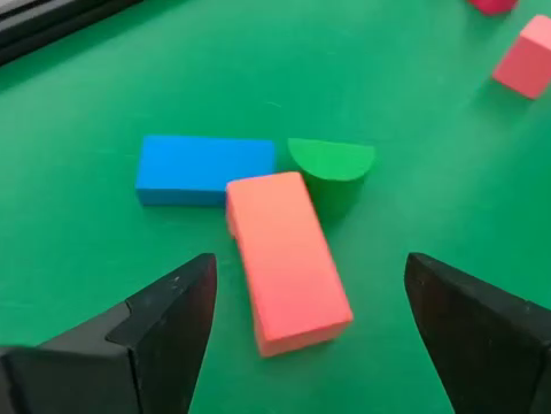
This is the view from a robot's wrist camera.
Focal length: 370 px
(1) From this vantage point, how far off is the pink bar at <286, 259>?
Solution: 13.1 centimetres.
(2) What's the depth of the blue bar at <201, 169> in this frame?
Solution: 16.7 centimetres.
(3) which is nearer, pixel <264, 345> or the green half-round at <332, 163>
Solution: Pixel <264, 345>.
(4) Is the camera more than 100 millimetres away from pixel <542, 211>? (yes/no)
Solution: Yes.
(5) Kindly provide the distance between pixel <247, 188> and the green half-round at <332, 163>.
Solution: 3.7 centimetres.
